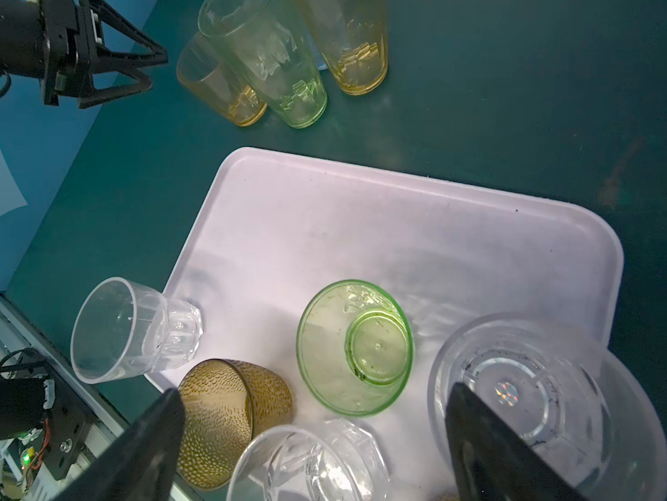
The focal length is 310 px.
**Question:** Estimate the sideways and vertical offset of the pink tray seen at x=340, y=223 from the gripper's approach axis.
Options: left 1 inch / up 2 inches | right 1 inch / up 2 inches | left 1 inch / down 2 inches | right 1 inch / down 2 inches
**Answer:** right 1 inch / down 2 inches

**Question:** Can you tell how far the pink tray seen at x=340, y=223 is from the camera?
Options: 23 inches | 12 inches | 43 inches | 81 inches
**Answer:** 12 inches

